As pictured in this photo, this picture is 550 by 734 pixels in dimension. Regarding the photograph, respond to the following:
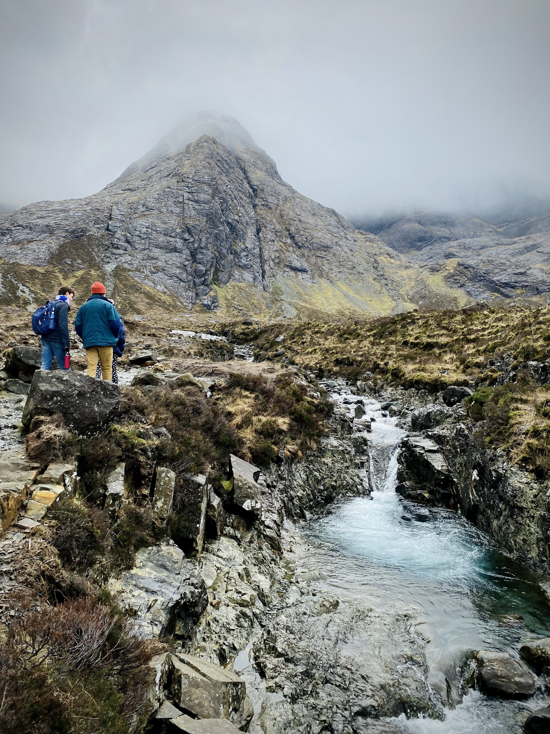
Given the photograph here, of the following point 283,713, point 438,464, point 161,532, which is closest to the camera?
point 283,713

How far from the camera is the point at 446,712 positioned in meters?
6.67

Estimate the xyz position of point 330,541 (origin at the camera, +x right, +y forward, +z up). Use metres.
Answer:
(1.95, 12.53, -6.18)

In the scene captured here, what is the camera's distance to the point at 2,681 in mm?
3141

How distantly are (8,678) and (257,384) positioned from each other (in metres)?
16.6

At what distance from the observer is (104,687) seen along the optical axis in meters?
4.00

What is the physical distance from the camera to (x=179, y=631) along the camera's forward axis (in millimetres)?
6519

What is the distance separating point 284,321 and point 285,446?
54564 mm

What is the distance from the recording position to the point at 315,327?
48033 mm

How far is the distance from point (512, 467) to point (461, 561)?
350 cm

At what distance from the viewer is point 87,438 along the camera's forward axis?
7676mm

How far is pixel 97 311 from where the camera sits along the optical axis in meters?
9.91

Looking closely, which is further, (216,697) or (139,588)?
(139,588)

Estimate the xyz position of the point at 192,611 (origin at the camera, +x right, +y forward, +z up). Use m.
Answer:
(-1.62, 6.94, -4.77)

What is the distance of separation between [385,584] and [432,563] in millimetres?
2101

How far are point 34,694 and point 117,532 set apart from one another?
381 cm

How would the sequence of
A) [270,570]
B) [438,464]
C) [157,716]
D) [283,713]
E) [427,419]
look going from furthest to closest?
[427,419] > [438,464] > [270,570] > [283,713] > [157,716]

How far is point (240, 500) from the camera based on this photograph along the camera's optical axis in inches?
438

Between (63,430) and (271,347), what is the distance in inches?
1570

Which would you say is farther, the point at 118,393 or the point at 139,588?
the point at 118,393

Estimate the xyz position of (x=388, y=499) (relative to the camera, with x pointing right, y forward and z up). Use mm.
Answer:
(5062, 15819, -5943)

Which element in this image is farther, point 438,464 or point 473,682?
point 438,464

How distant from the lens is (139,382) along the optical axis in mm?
14425
